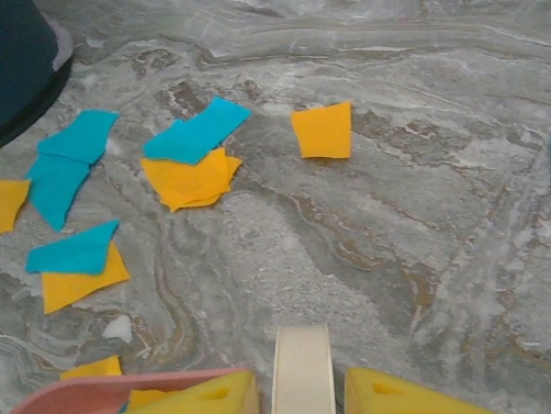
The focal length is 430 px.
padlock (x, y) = not in view
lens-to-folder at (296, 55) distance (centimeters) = can't see any folder
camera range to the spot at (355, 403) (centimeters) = 7.6
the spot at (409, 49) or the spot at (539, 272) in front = spot at (539, 272)
